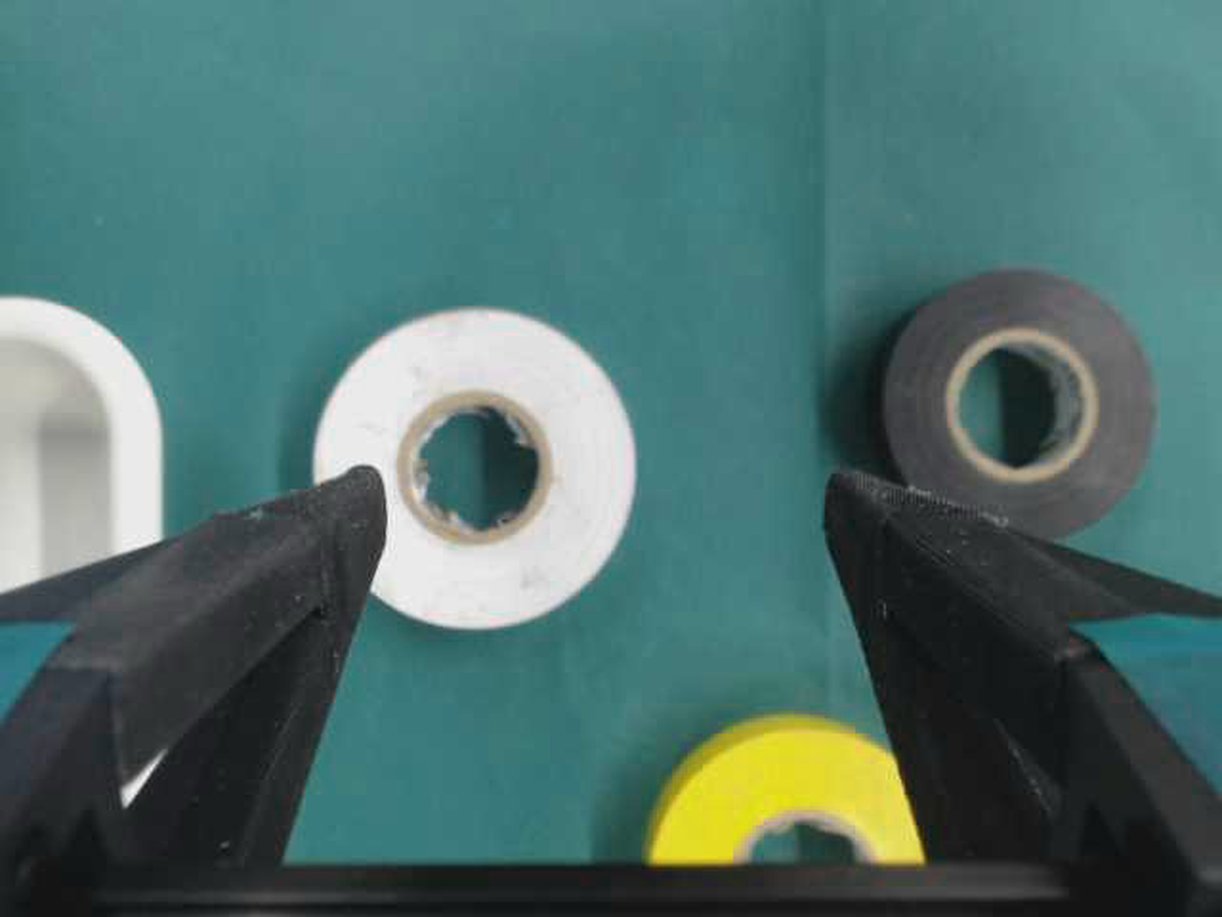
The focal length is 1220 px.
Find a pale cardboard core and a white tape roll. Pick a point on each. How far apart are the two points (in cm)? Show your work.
Pale cardboard core: at (1072, 381), depth ≈ 30.1 cm
White tape roll: at (447, 363), depth ≈ 29.3 cm
Offset in the image plane ≈ 15.4 cm
Depth offset = 30.1 − 29.3 = 0.8 cm
Straight-line distance = √(offset in the image plane² + depth offset²) = √(15.4² + 0.8²) = 15.4 cm
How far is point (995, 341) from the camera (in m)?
0.298
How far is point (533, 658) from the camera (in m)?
0.309
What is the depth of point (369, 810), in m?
0.306
